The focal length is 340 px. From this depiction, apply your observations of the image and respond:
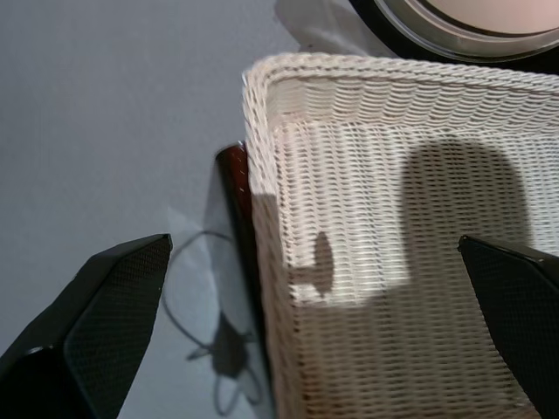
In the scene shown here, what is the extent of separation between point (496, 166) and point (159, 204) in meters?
0.517

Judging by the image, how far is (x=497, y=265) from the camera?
0.303 feet

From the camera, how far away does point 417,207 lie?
0.313 metres

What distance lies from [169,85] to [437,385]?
25.16 inches

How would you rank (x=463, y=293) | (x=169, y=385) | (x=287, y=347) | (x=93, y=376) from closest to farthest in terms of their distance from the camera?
(x=93, y=376)
(x=287, y=347)
(x=463, y=293)
(x=169, y=385)

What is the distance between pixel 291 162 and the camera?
0.976 ft

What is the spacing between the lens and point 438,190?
0.320 m

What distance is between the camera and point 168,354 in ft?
1.930

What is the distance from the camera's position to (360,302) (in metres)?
0.286

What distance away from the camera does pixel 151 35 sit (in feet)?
2.207

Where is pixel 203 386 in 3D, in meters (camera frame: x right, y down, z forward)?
(-0.125, 0.298, 0.584)

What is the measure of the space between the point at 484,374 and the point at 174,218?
0.507m

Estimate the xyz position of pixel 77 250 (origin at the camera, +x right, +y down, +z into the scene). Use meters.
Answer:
(-0.352, 0.069, 0.601)

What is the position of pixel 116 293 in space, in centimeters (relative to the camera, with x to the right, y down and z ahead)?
(-3.7, 1.9, 8.0)

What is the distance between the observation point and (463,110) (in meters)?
0.303

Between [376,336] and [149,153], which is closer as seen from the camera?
[376,336]

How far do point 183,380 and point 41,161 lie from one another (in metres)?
0.469

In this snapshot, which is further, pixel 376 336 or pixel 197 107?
pixel 197 107

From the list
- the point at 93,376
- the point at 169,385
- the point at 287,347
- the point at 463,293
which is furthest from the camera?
the point at 169,385

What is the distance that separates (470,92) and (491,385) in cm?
25.4

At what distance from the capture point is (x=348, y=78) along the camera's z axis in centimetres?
26.5

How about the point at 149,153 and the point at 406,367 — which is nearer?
the point at 406,367

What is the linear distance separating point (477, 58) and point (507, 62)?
28 mm
